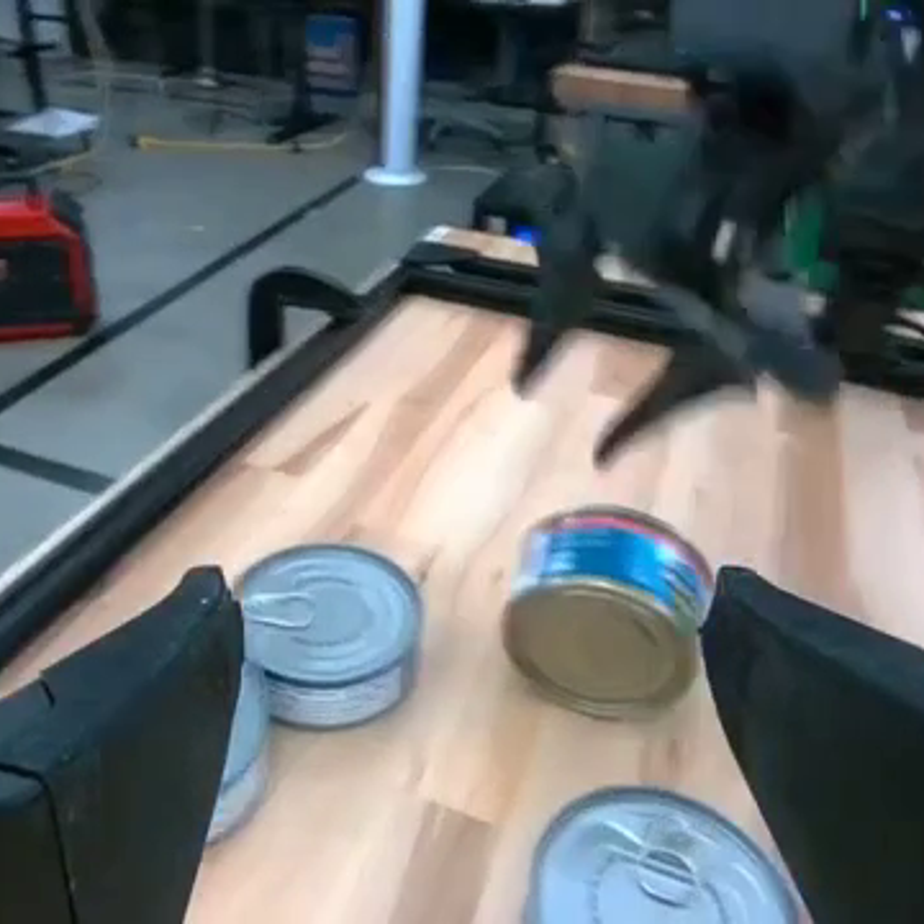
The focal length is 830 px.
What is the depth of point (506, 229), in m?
2.247
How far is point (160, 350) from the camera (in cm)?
248.9
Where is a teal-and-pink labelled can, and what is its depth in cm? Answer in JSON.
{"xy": [612, 586], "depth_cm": 32.5}
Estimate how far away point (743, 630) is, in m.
0.094
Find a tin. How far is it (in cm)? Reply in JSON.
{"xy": [327, 599], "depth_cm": 37.8}
